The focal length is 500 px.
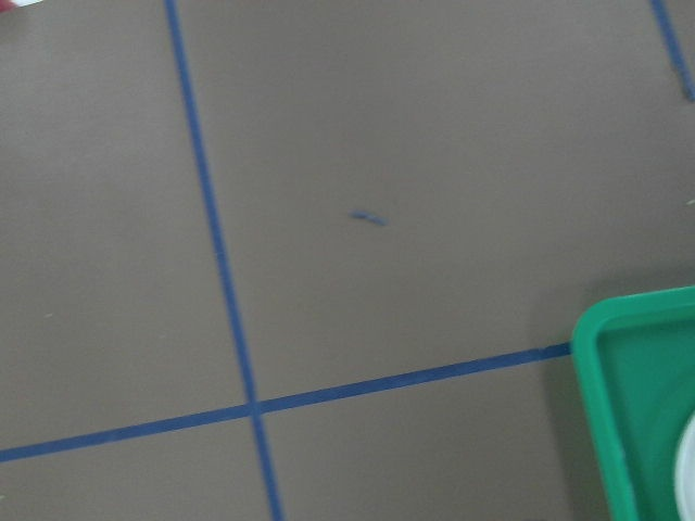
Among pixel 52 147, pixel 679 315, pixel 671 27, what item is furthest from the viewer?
pixel 52 147

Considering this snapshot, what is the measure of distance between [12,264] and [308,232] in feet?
0.878

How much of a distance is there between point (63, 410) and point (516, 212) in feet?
1.359

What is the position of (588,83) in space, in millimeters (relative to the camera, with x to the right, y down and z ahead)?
(196, -146, 410)

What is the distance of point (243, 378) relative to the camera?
1.365 ft

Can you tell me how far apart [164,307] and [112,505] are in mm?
169

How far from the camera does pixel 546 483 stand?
386 millimetres

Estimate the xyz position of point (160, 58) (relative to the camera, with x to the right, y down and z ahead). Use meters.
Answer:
(-0.167, -0.183, 0.450)

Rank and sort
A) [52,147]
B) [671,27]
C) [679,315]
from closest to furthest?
[679,315], [671,27], [52,147]

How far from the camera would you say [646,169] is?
399 millimetres

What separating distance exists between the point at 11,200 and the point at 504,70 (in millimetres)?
446

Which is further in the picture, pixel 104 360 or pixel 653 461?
pixel 104 360

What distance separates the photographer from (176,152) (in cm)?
44.0

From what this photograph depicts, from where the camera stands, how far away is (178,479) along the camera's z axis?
414 millimetres

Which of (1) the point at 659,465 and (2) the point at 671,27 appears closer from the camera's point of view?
(1) the point at 659,465

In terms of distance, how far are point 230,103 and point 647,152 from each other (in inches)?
13.64

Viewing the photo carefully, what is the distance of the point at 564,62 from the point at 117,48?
0.389m

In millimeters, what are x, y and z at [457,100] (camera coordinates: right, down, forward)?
(92, -135, 419)

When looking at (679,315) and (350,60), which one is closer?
(679,315)

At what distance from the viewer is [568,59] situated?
41.3 cm

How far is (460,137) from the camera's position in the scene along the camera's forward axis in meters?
0.416

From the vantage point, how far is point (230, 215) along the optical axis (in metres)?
0.430

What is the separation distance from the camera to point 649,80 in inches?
15.95
